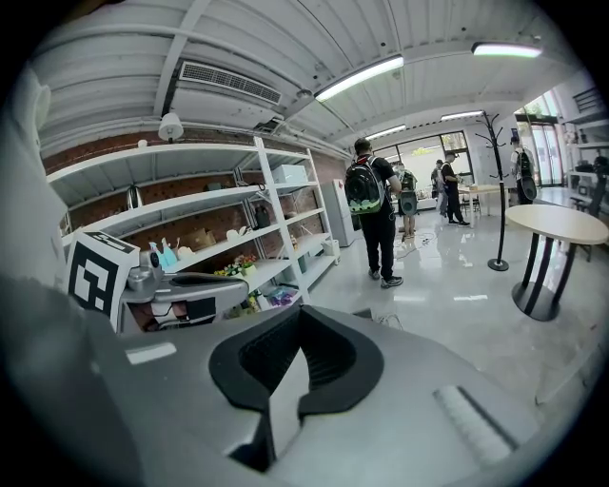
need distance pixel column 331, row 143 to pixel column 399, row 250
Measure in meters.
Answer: 3.32 m
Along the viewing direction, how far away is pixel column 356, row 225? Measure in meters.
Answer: 4.34 m
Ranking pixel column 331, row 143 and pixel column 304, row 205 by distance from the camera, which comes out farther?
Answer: pixel column 331, row 143
